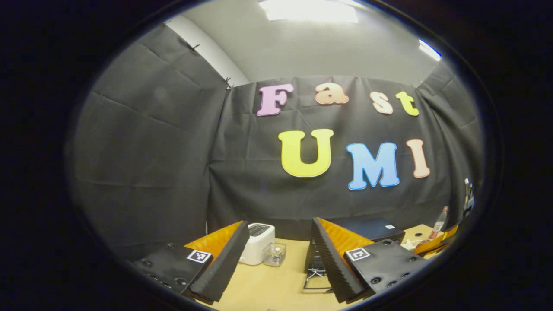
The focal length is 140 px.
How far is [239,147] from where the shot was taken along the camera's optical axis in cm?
103.8

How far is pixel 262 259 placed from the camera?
1.514 ft

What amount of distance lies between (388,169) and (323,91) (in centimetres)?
88.8

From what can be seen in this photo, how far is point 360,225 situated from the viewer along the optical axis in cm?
63.3

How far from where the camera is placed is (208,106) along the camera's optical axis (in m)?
1.067

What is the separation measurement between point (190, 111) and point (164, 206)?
0.804m

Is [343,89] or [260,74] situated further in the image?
[260,74]

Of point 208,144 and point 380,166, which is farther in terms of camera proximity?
point 208,144

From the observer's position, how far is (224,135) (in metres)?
1.098

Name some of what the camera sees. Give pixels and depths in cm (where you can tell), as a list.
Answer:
- oven (371,226): 60.0 cm
- small clear container (275,254)

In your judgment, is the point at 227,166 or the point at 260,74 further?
the point at 260,74

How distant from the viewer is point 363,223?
25.00 inches

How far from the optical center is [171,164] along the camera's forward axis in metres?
0.692

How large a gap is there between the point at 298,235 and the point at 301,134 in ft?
2.539

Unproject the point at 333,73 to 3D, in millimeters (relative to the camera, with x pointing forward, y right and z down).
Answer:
(2237, 1210, -2020)

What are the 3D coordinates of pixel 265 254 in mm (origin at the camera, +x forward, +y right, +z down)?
(460, -46, 478)

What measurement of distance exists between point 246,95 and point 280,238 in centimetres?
145.3

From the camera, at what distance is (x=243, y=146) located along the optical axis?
1036mm
